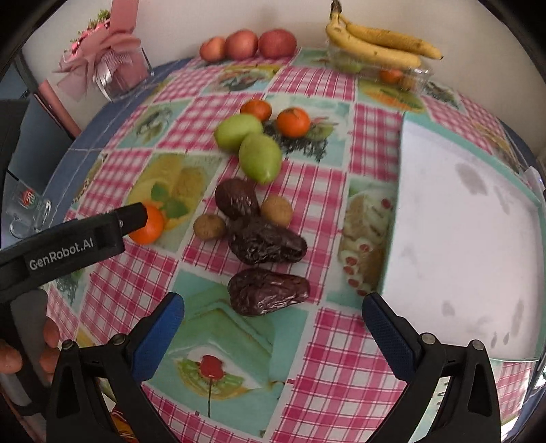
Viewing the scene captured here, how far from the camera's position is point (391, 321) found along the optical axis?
7.3 centimetres

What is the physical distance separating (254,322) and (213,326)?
0.033m

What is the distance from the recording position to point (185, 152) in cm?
22.8

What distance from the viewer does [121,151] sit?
0.853 feet

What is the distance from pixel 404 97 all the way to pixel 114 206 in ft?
1.476

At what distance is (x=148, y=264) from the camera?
176 millimetres

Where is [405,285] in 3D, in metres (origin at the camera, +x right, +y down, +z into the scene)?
(0.107, 0.041, 0.140)

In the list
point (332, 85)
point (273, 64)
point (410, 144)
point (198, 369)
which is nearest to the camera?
point (198, 369)

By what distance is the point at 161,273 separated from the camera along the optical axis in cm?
17.1

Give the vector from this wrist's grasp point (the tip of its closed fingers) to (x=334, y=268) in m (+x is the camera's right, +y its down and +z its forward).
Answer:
(0.047, -0.010, 0.027)

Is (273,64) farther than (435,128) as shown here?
Yes

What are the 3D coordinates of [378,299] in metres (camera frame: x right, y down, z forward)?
(0.052, 0.032, 0.090)

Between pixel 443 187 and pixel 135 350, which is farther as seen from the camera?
pixel 443 187

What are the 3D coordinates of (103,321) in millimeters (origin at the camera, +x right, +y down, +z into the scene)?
(-181, 93, 155)

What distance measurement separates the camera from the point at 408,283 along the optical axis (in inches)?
5.50

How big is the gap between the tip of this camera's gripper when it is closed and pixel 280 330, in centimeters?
3.8

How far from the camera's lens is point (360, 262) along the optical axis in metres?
0.155

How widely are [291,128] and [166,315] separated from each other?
197 mm

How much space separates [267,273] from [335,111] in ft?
0.705

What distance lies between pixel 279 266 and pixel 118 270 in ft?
0.563

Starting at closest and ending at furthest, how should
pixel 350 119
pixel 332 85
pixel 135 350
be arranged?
pixel 135 350, pixel 350 119, pixel 332 85

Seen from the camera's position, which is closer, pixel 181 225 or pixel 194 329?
pixel 194 329

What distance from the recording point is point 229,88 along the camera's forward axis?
272 millimetres

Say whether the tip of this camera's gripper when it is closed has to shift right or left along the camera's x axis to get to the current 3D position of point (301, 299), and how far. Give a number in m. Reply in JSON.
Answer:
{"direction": "right", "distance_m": 0.019}

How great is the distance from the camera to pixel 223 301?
157mm

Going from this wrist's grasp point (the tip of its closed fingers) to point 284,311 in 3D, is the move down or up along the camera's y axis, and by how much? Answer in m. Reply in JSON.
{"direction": "down", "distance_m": 0.021}

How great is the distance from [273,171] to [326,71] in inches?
10.73
